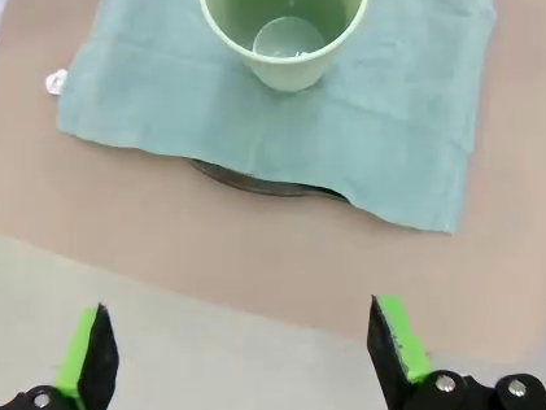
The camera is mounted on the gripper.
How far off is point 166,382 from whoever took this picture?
1274 mm
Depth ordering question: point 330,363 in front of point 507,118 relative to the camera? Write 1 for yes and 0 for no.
0
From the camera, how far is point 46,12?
385 mm
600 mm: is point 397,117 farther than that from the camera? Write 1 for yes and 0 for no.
0
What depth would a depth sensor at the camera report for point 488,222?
383 mm
